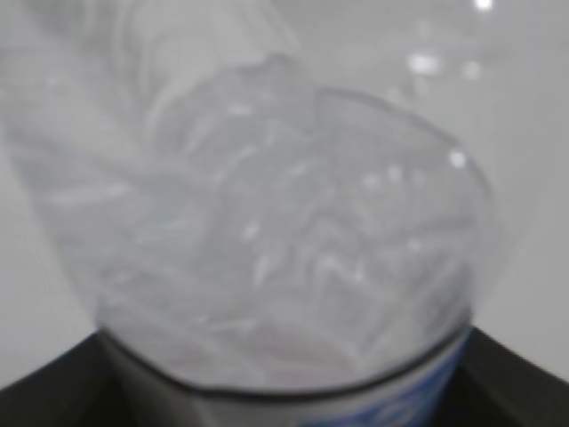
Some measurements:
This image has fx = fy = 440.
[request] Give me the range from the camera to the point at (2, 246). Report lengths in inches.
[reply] 11.6 in
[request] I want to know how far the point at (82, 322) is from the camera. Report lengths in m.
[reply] 0.324 m
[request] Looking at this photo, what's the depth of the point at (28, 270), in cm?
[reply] 30.5 cm
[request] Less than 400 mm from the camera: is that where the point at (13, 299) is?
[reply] yes
